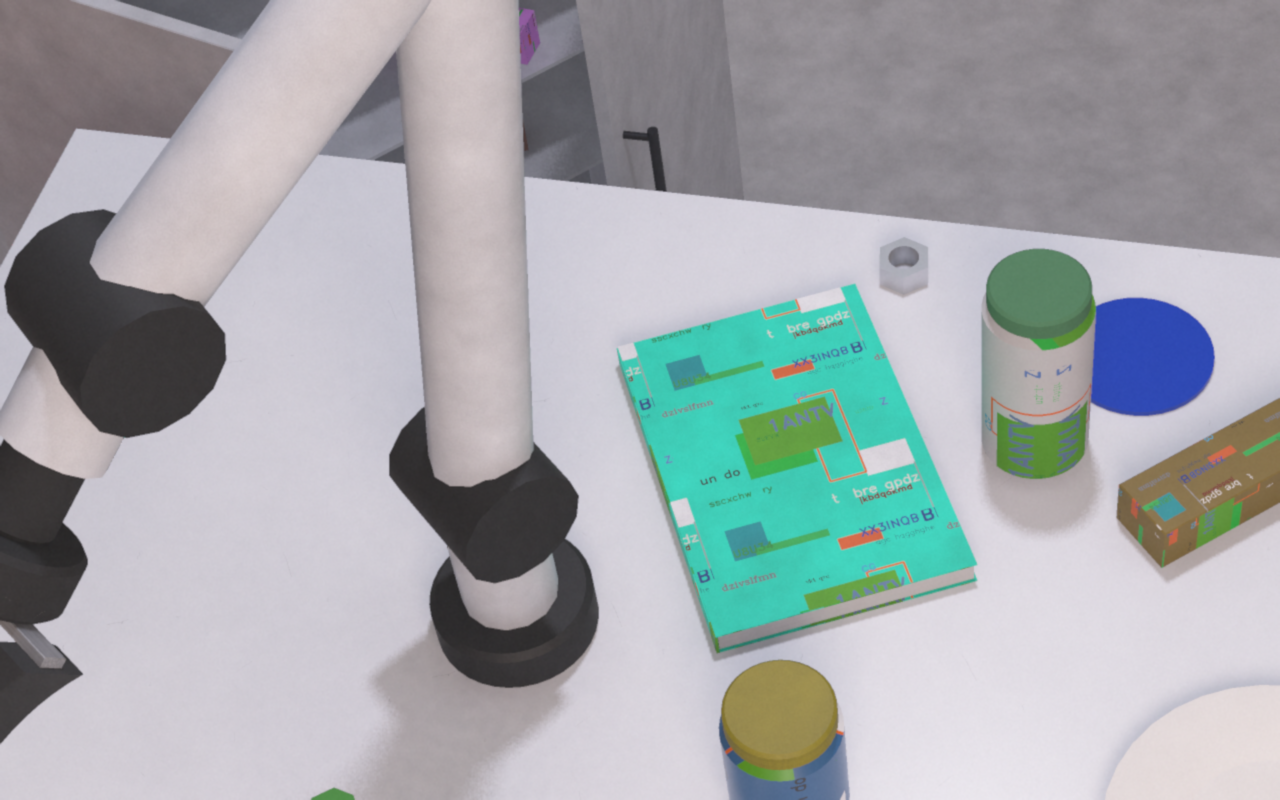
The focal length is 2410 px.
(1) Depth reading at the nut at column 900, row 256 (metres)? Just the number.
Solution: 1.62
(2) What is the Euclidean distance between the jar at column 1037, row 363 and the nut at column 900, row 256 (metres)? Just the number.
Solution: 0.23
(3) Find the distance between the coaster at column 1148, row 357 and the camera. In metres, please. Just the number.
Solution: 1.55
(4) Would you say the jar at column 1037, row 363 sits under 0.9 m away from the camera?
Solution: no
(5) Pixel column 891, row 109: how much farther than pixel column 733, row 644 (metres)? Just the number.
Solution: 1.55
